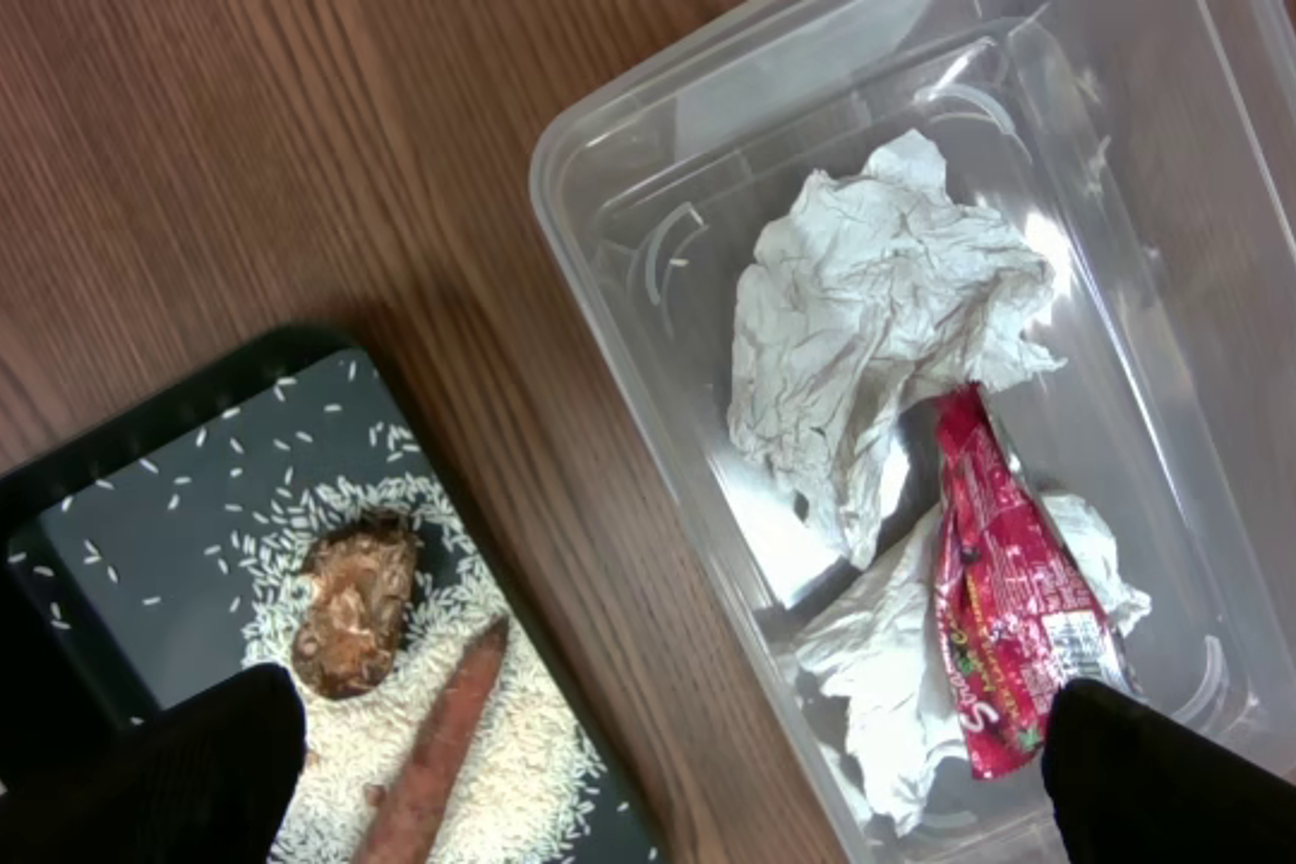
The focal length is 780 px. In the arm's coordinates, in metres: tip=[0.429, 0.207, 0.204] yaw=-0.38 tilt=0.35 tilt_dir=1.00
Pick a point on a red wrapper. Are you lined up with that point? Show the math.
Red wrapper: pixel (1023, 627)
Where the gripper would land: (637, 459)
Error right in the picture: about 0.134 m
Error up in the picture: about -0.053 m
Picture right, in the arm's axes = (cos(yaw), sin(yaw)) = (cos(-0.38), sin(-0.38)) = (0.929, -0.371)
Picture up, in the arm's axes = (-sin(yaw), cos(yaw)) = (0.371, 0.929)
Move = error right * picture right + error up * picture up = 0.134 * (0.929, -0.371) + (-0.053) * (0.371, 0.929) = (0.105, -0.099) m
Target = tip + move = (0.429, 0.207) + (0.105, -0.099) = (0.534, 0.108) m
Distance to move = sqrt(0.105^2 + (-0.099)^2) = 0.144 m
Lined up (within 0.02 m)? 0.144 >= 0.02, so no
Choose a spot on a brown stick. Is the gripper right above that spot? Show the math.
Brown stick: pixel (404, 826)
Where the gripper would land: (637, 459)
Error right in the picture: about -0.087 m
Error up in the picture: about -0.134 m
Picture right, in the arm's axes = (cos(yaw), sin(yaw)) = (cos(-0.38), sin(-0.38)) = (0.929, -0.371)
Picture up, in the arm's axes = (-sin(yaw), cos(yaw)) = (0.371, 0.929)
Move = error right * picture right + error up * picture up = -0.087 * (0.929, -0.371) + (-0.134) * (0.371, 0.929) = (-0.131, -0.092) m
Target = tip + move = (0.429, 0.207) + (-0.131, -0.092) = (0.298, 0.115) m
Distance to move = sqrt((-0.131)^2 + (-0.092)^2) = 0.160 m
Lined up (within 0.02 m)? 0.160 >= 0.02, so no
